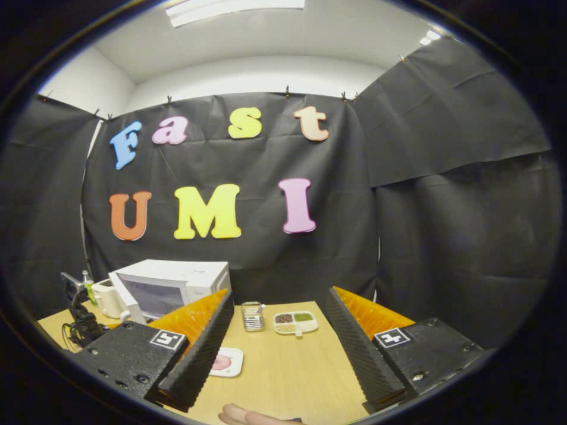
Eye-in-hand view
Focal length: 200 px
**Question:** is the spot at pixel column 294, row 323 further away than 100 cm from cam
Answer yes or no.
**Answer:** no

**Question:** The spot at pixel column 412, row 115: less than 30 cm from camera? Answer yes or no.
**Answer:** no

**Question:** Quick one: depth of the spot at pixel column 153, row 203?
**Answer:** About 85.0 cm from the camera.

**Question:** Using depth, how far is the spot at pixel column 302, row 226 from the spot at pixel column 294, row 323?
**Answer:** The distance is about 51.8 cm.

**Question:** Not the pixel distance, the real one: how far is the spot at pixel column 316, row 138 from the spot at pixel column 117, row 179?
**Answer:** ~121.9 cm

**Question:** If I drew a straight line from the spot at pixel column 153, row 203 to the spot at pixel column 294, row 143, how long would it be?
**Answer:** Somewhere around 85.3 cm.

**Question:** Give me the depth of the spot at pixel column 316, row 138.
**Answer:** 100.1 cm, roughly.

